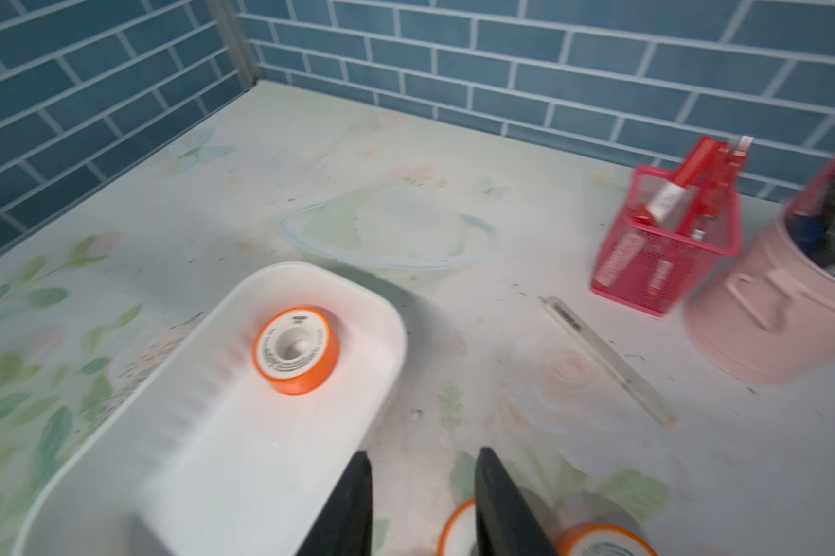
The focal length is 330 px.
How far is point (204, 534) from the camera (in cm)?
24.3
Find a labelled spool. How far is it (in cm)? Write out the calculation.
Pixel: (294, 352)
Edges: (270, 320), (324, 380)
Size in the image = sqrt((324 - 270)**2 + (380 - 320)**2) = 81 px
True size ~ 7.6 cm
Distance = focal length * true size / size in the image = 330 * 7.6 / 81 = 31.0 cm
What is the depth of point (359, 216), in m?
0.440
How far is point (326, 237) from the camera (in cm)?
42.0
